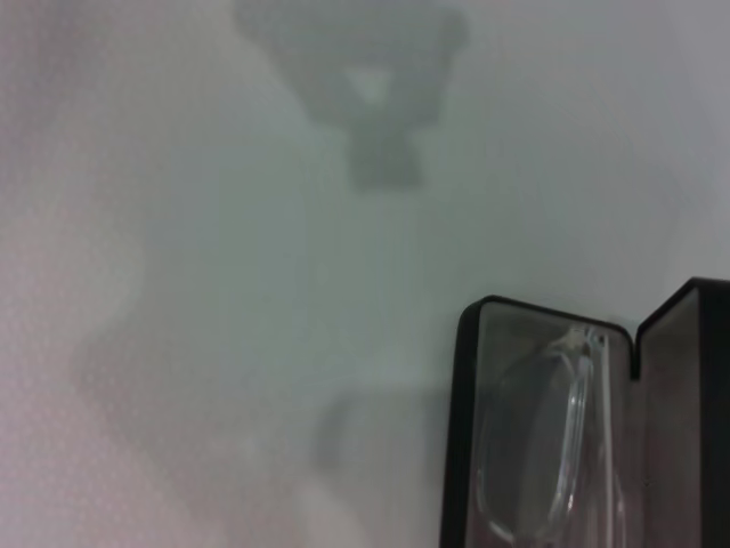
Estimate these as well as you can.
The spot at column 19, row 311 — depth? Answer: 20.6 cm
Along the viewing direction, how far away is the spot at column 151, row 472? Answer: 20.8 cm
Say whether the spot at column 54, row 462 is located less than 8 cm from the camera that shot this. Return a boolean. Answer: false
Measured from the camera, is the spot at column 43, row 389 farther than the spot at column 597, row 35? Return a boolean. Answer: false
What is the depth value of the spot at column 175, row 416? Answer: 21.4 cm
